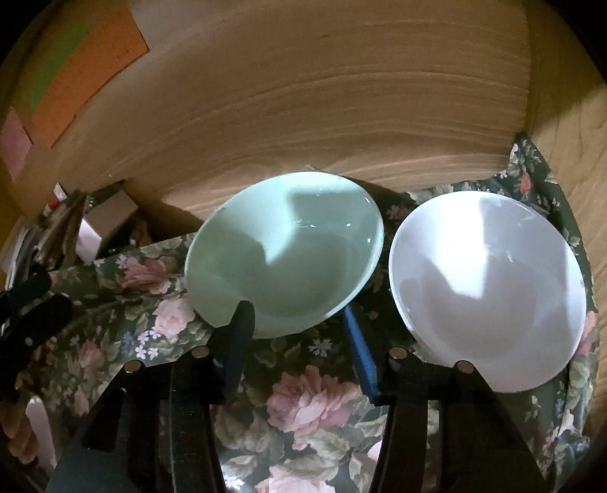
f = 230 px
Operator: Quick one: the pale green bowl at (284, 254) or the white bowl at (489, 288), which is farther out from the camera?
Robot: The pale green bowl
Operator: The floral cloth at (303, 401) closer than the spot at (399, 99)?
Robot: Yep
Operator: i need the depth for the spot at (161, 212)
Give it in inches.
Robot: 9.8 in
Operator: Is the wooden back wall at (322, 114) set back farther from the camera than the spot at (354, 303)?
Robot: Yep
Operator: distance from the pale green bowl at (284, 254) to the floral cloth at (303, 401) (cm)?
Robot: 12.6 cm
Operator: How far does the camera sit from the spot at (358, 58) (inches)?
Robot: 5.0 in
